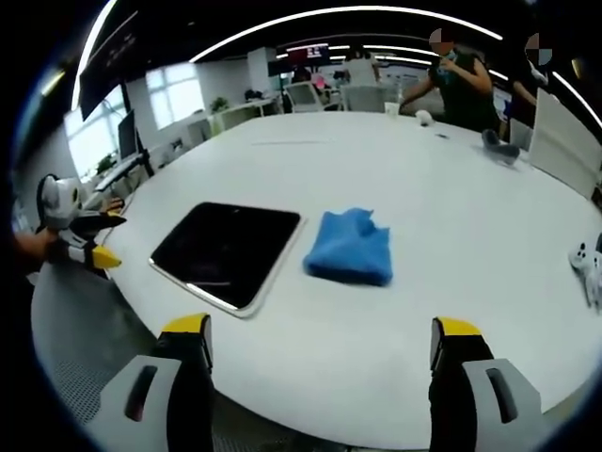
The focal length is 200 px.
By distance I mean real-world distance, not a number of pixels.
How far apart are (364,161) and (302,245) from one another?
0.27m

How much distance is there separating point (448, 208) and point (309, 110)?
2.13 metres

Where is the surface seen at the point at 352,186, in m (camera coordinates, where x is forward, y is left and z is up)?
(0.331, -0.069, 0.073)

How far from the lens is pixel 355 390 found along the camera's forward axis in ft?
0.38

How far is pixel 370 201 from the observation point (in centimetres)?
29.4

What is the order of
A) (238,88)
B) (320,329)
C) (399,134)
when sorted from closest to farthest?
(320,329) → (399,134) → (238,88)

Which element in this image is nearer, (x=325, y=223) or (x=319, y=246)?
(x=319, y=246)

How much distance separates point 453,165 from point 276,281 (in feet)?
1.59

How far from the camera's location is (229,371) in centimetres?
13.3

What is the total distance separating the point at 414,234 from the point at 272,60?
12.243 ft

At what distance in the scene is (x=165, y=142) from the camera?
2.94 m

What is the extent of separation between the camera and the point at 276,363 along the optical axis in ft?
0.46

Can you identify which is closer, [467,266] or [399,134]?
[467,266]

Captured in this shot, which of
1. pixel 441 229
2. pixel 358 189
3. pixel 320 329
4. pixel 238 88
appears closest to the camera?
pixel 320 329

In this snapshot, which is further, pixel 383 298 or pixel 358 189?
pixel 358 189

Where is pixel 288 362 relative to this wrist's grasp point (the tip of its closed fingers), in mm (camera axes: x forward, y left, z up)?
(13, 31, -57)

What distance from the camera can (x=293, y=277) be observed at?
8.16 inches

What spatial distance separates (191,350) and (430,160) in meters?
0.54

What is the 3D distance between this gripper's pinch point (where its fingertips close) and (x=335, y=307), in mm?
54

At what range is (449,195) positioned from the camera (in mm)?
293

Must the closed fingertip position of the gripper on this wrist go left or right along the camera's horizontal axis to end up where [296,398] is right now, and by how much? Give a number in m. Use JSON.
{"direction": "left", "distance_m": 0.023}

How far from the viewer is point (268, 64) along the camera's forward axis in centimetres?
254.1

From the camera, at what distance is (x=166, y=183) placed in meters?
0.51

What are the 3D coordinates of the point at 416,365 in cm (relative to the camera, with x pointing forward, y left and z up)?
(12.2, -8.8, -11.5)

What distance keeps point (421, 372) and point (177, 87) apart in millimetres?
4987

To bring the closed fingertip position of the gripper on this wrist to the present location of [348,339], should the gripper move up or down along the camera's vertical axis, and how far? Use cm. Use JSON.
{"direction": "down", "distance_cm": 4.0}

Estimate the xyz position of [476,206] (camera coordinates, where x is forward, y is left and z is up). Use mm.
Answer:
(263, -293, 41)
